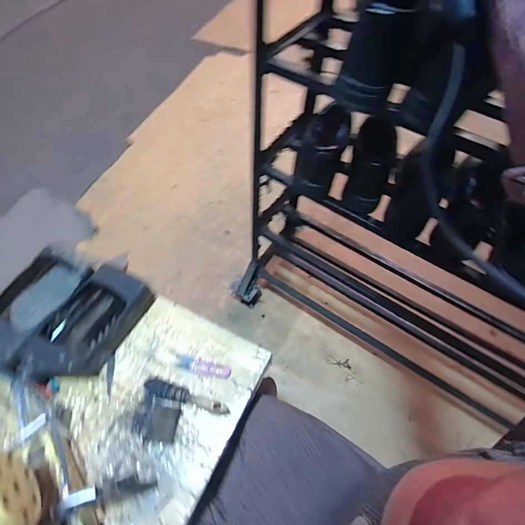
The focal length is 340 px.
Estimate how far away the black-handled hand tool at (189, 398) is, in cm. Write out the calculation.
Opposite edges: (144, 384), (230, 410)
Real size parallel to the image plane ≈ 14.6 cm
Apparent size = √((230 − 144)² + (410 − 384)²) = 90 px
Distance = focal length × real size ÷ apparent size = 340 × 14.6 ÷ 90 = 55.2 cm
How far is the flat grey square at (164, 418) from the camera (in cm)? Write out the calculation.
Opposite edges: (170, 400), (159, 442)
Real size parallel to the image plane ≈ 6.9 cm
Apparent size = √((170 − 159)² + (442 − 400)²) = 43 px
Distance = focal length × real size ÷ apparent size = 340 × 6.9 ÷ 43 = 54.6 cm
